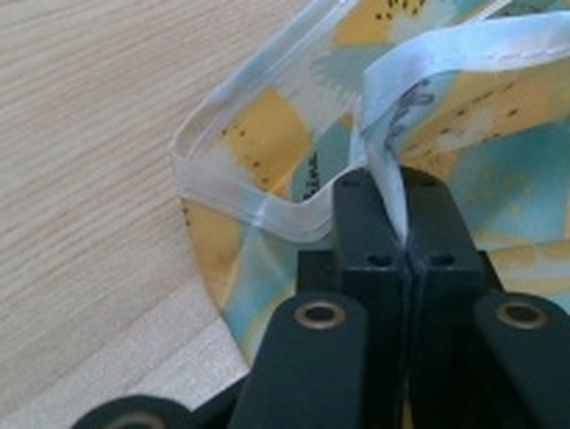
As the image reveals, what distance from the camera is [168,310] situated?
0.411ft

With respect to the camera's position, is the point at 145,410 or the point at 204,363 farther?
the point at 204,363

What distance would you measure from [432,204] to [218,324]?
5.2 centimetres

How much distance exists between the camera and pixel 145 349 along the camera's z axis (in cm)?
12.2

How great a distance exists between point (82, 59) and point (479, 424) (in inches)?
4.99

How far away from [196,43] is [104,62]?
23 millimetres

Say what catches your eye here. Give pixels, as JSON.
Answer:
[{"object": "pale hem", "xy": [401, 71]}]

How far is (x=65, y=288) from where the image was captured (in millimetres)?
129

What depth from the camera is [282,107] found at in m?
0.135

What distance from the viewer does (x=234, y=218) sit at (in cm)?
11.7

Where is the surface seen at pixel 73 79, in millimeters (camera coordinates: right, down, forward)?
(-52, -33, 151)

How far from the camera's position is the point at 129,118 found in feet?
0.477

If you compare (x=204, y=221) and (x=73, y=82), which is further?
(x=73, y=82)

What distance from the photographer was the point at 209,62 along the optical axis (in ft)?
0.493

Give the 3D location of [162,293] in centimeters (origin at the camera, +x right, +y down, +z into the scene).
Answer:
(-2.5, 1.6, 12.7)

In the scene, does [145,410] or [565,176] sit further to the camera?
[565,176]

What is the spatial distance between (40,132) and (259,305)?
0.073 meters

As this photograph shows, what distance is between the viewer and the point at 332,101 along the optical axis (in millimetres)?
137
